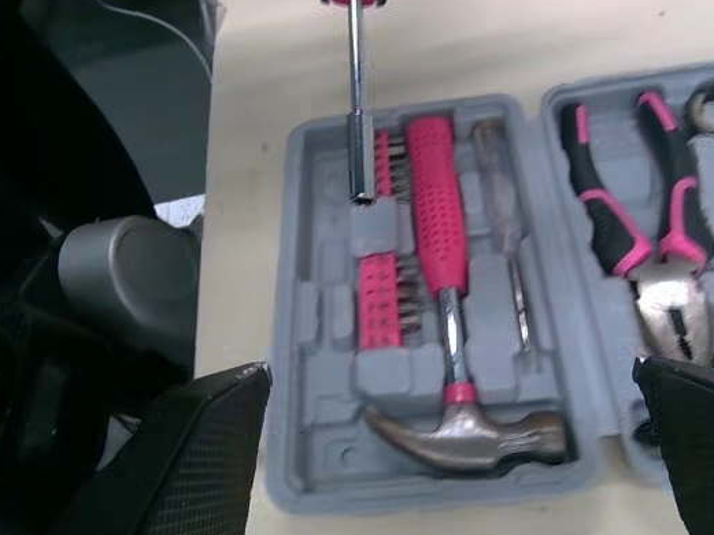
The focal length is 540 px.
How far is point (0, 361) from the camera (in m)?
0.266
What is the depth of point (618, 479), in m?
0.205
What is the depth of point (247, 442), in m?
0.087
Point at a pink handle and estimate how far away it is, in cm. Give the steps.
Location: (443, 248)
Endpoints: (414, 209), (461, 203)
Size in pixels = √((461 - 414)² + (209 - 203)²) = 47 px
Physical size ≈ 2.2 cm
Depth = focal length · physical size / size in pixels = 540 · 2.2 / 47 = 25.3 cm
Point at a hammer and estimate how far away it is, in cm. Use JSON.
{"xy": [470, 444], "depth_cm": 19.4}
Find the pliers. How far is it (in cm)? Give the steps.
Location: (670, 297)
Endpoints: (592, 246), (704, 217)
Size in pixels = √((704 - 592)² + (246 - 217)²) = 116 px
Physical size ≈ 4.8 cm
Depth = focal length · physical size / size in pixels = 540 · 4.8 / 116 = 22.3 cm
